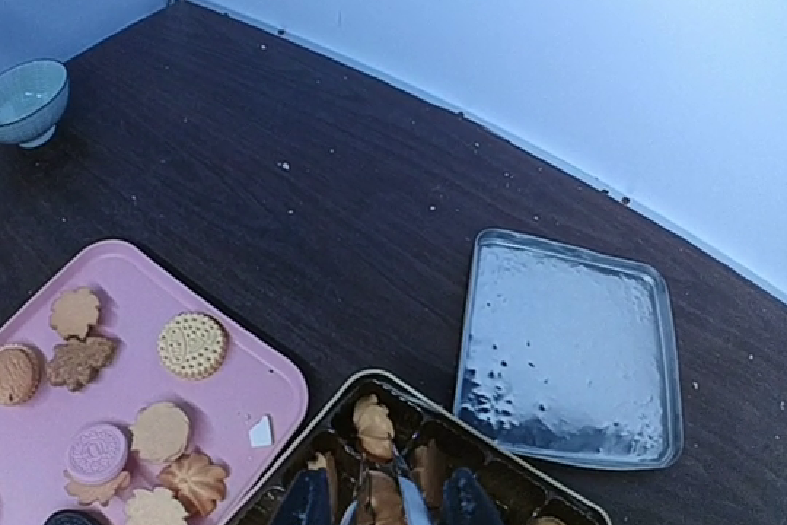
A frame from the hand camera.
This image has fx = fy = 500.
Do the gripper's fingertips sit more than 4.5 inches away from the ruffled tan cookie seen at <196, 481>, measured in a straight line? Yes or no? yes
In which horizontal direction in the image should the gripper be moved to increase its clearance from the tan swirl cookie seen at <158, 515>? right
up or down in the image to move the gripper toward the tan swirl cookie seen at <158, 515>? down
